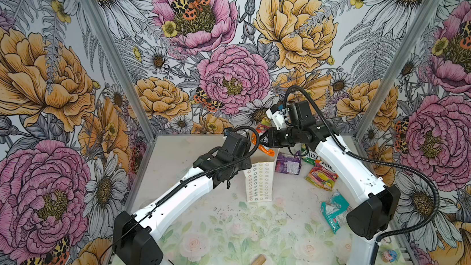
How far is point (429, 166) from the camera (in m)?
0.804
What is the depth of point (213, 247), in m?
0.851
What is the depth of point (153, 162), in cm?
113.0
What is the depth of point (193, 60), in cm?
94.7
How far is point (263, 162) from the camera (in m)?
0.773
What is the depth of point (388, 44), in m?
0.901
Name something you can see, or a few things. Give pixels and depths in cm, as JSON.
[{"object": "wooden mallet", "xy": [257, 263], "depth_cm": 79.3}]
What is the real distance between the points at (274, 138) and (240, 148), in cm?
15.0
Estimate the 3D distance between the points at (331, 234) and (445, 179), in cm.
43.1
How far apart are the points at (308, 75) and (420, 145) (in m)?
0.535
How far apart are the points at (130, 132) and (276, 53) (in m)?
0.778
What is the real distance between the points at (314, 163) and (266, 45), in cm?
59.0
